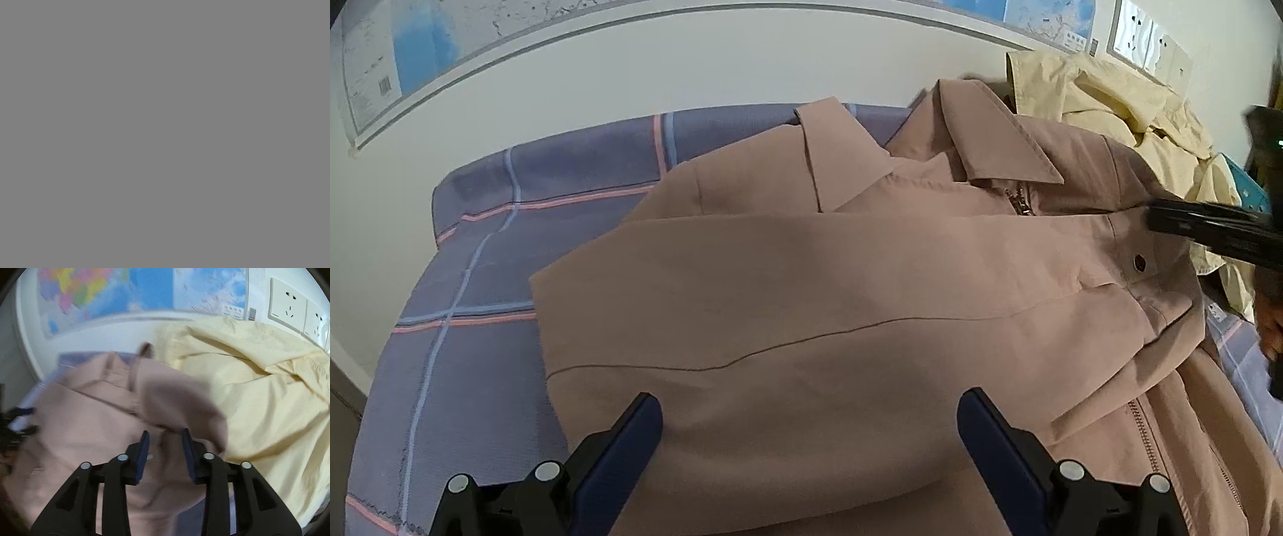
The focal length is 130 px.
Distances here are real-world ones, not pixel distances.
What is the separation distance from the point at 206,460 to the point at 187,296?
21.4 cm

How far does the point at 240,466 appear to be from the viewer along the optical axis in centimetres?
6.2

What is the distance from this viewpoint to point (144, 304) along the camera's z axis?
173 mm

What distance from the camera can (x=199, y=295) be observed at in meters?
0.138

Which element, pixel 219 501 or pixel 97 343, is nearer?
pixel 219 501

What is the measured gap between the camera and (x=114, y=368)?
29.0 cm

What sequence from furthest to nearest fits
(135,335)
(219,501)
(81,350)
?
(81,350) → (135,335) → (219,501)

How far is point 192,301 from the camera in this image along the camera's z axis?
0.488 ft

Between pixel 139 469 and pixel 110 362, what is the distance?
28.4 cm

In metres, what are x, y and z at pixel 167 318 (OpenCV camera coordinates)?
(0.004, -0.143, 0.184)

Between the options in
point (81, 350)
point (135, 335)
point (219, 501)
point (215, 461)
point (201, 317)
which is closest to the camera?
point (219, 501)

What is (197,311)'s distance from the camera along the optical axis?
0.520ft

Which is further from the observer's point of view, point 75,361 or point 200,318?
point 75,361

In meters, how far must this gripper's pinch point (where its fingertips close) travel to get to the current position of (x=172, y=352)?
0.107

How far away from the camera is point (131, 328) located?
0.717 feet

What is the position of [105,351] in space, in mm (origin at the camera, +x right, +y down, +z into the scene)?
(-152, -130, 282)

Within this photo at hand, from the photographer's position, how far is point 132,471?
67 mm

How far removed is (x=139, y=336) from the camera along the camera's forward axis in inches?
8.88

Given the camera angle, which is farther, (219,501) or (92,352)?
(92,352)

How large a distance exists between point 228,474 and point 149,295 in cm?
25.2

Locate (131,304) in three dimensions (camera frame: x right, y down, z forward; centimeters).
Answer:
(-6.1, -18.2, 17.9)

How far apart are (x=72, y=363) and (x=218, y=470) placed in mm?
511

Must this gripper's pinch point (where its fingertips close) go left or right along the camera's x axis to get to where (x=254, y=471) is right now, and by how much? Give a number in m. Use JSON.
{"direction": "right", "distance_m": 0.054}

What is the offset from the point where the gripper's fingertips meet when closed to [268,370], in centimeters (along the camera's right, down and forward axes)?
(14.3, -8.1, 0.1)

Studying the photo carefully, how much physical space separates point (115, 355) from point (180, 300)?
197mm

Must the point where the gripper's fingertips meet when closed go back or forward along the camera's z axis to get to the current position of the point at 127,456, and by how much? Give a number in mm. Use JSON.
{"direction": "back", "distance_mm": 52}

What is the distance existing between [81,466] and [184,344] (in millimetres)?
167
